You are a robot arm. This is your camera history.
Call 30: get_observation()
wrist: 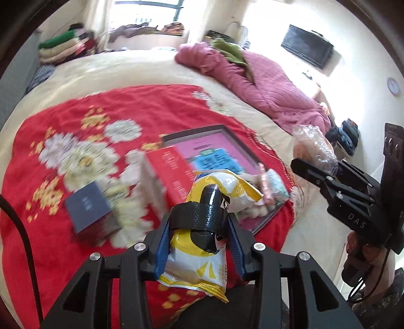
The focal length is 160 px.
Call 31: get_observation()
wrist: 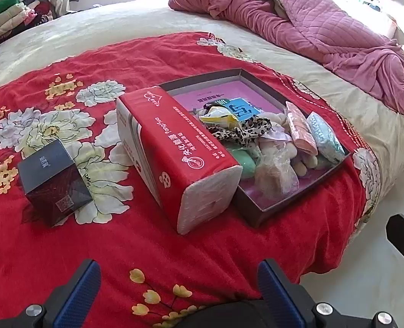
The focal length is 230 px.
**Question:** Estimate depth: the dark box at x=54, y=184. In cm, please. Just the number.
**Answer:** 23.5

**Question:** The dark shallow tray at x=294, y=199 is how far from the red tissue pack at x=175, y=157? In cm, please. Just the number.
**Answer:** 16.4

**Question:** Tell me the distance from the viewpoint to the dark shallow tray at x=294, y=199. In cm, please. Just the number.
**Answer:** 28.4

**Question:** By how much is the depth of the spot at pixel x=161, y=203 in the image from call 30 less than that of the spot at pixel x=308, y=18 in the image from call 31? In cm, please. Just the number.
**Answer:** 52.2

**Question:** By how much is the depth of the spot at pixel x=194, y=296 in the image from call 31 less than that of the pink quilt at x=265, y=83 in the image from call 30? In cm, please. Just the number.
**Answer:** 55.9

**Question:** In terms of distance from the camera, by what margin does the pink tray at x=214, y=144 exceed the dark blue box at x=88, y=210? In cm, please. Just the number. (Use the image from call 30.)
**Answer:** 25.3

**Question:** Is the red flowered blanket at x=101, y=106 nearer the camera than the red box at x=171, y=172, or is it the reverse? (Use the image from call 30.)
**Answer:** red box

